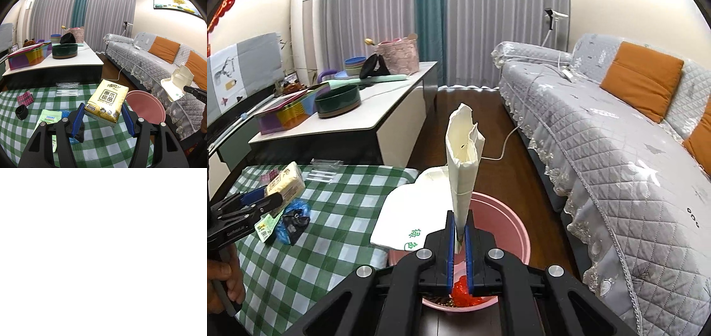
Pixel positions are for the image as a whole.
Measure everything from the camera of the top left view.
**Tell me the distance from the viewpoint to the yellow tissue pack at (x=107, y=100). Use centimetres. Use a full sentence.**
Looking through the camera, the yellow tissue pack at (x=107, y=100) is about 11.3 centimetres away.

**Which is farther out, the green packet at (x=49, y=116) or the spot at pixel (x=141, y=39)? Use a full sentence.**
Of the green packet at (x=49, y=116) and the spot at pixel (x=141, y=39), the one with the larger depth is the spot at pixel (x=141, y=39).

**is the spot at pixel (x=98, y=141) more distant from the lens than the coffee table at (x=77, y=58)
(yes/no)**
no

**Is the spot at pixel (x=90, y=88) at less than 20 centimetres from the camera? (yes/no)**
no

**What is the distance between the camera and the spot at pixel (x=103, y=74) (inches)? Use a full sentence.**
The spot at pixel (x=103, y=74) appears at a camera distance of 43.7 inches.

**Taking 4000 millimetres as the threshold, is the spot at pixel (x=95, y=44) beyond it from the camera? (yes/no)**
no

